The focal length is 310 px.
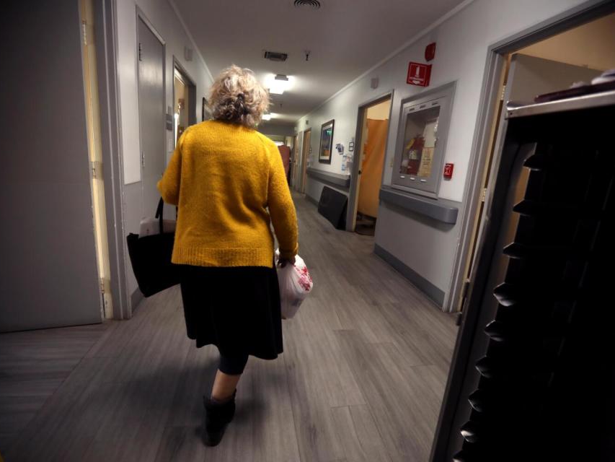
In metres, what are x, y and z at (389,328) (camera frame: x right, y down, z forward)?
(0.65, 0.77, 2.45)

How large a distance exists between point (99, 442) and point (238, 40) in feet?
14.4

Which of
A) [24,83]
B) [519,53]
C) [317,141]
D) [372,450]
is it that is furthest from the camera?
[317,141]

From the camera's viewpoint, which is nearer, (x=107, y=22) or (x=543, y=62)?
(x=107, y=22)

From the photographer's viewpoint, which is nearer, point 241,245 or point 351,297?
point 241,245

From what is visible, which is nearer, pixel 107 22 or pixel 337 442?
pixel 337 442

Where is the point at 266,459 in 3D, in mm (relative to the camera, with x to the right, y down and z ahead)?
(-172, 970, 1329)

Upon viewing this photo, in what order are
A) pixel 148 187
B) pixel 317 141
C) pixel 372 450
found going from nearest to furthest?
pixel 372 450, pixel 148 187, pixel 317 141

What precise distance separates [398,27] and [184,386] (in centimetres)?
378

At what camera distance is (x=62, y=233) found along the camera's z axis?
2.00 meters

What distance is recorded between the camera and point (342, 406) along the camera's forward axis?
1.64 meters

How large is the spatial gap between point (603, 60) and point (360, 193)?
13.3 ft

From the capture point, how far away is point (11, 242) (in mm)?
1929

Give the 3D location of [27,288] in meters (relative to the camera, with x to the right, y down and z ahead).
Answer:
(-1.78, 0.36, 2.01)

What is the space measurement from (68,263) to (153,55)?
1844 mm

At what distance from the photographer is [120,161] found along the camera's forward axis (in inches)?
81.3

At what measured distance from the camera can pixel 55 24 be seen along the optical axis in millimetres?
1759

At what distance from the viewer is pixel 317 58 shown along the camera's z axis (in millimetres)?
4599

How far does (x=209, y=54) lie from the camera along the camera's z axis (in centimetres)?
483

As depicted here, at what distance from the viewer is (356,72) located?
203 inches

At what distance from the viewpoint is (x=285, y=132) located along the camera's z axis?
46.9 ft

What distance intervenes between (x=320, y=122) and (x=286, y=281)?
7771 mm

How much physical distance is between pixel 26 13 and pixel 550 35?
309 cm
